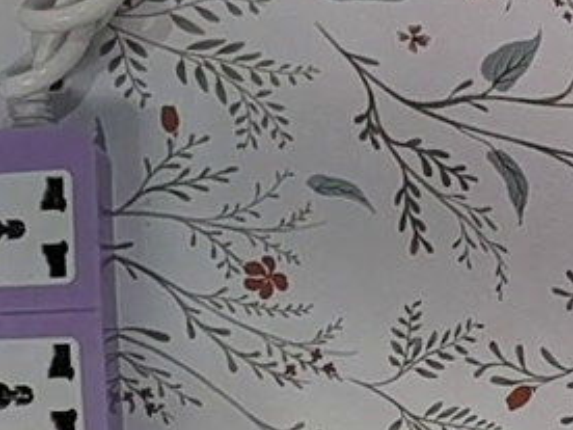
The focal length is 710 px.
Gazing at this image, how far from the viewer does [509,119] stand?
0.25m

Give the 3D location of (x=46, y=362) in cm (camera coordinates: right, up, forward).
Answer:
(-6.9, -4.3, 19.4)

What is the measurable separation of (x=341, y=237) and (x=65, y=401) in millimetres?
105

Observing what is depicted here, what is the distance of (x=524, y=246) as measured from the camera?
0.25 metres

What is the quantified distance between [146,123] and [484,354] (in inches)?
5.60

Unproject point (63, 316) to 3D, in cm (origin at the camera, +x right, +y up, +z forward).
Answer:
(-6.4, -2.9, 19.7)

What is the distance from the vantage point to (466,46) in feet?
0.83

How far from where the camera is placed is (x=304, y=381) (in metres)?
0.23

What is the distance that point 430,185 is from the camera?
246mm

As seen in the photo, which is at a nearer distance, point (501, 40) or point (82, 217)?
point (82, 217)

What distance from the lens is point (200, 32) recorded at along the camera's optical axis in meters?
0.24

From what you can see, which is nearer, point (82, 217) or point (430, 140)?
point (82, 217)

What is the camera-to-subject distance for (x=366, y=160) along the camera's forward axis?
24.4 cm

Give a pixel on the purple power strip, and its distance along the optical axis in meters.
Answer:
[34,397], 0.193 meters

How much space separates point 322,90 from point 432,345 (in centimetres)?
9.6

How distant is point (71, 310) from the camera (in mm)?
197

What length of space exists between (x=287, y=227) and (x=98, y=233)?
0.07 m

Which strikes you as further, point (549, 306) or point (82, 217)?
point (549, 306)
